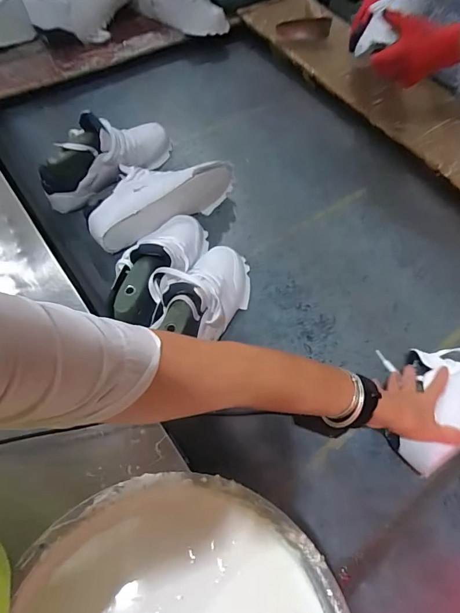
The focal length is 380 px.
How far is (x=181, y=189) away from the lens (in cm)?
64.0

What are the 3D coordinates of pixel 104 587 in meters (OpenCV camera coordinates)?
(-0.119, 0.266, 0.355)

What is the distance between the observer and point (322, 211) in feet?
2.44

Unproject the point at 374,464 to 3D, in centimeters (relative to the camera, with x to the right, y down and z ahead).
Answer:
(20.4, 22.4, 53.1)

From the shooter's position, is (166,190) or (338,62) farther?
(338,62)

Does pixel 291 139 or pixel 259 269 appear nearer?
pixel 259 269

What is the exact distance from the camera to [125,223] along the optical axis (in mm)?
628

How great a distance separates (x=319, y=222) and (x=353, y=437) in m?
0.40

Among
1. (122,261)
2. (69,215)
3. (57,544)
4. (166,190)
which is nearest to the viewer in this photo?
(57,544)

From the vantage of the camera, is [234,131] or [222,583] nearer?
[222,583]

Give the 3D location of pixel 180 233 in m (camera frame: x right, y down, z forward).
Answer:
(-0.084, -0.124, 0.633)

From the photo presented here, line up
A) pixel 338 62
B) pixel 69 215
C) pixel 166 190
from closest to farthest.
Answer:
pixel 166 190, pixel 69 215, pixel 338 62

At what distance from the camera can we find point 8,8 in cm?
77.0

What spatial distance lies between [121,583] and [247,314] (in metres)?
0.39

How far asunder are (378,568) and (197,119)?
2.853 ft

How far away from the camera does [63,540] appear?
13.84 inches

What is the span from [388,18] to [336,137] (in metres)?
0.23

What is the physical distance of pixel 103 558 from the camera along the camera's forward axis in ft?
1.19

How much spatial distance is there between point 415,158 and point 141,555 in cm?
88.1

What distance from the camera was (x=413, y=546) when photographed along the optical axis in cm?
48.3

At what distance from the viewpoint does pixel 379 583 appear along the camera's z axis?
0.46 metres

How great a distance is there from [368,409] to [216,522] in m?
0.20

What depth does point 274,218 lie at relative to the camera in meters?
0.73
